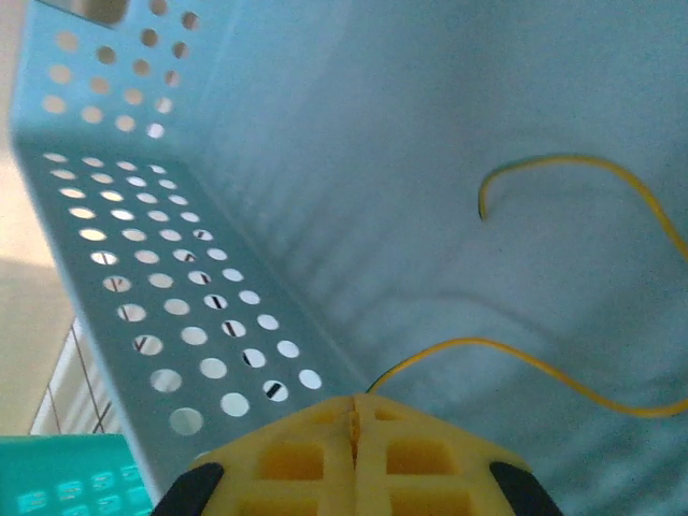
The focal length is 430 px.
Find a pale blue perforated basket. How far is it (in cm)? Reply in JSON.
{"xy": [254, 172], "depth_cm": 20.7}
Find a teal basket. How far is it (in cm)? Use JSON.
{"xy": [66, 475], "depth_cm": 17.4}
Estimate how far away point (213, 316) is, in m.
0.153
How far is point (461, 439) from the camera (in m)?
0.070
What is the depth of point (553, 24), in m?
0.119
